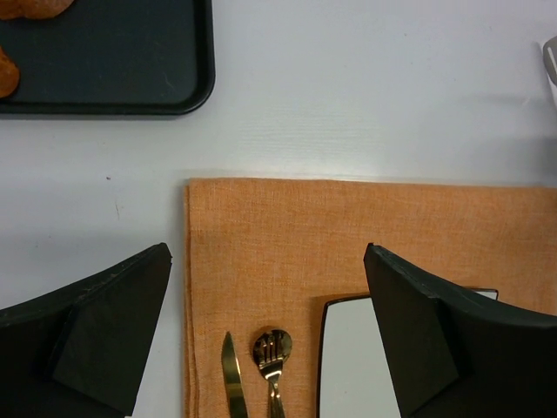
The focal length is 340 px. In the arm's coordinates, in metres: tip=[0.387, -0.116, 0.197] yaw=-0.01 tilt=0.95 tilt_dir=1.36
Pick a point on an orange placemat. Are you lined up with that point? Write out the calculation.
Orange placemat: pixel (275, 247)
Going straight down, the gripper lands at: (225, 239)
Offset right in the picture ≈ 0.049 m
Offset up in the picture ≈ -0.010 m
Picture right, in the arm's axes = (cos(yaw), sin(yaw)) = (cos(-0.01), sin(-0.01)) = (1.000, -0.010)
Picture up, in the arm's axes = (-sin(yaw), cos(yaw)) = (0.010, 1.000)
Move = offset right · picture right + offset up · picture up = 0.049 · (1.000, -0.010) + (-0.010) · (0.010, 1.000) = (0.049, -0.010) m
Goal = tip + move = (0.387, -0.116) + (0.049, -0.010) = (0.436, -0.126) m
Length of the move = √(0.049² + (-0.010)²) = 0.050 m
Lined up (within 0.02 m)? 0.050 ≥ 0.02, so no
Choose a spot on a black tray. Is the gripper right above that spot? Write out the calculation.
Black tray: pixel (120, 57)
Going straight down, the gripper lands at: (225, 239)
Offset right in the picture ≈ -0.093 m
Offset up in the picture ≈ 0.165 m
Picture right, in the arm's axes = (cos(yaw), sin(yaw)) = (cos(-0.01), sin(-0.01)) = (1.000, -0.010)
Picture up, in the arm's axes = (-sin(yaw), cos(yaw)) = (0.010, 1.000)
Move = offset right · picture right + offset up · picture up = -0.093 · (1.000, -0.010) + 0.165 · (0.010, 1.000) = (-0.091, 0.166) m
Goal = tip + move = (0.387, -0.116) + (-0.091, 0.166) = (0.296, 0.050) m
Length of the move = √((-0.091)² + 0.166²) = 0.189 m
Lined up (within 0.02 m)? 0.189 ≥ 0.02, so no
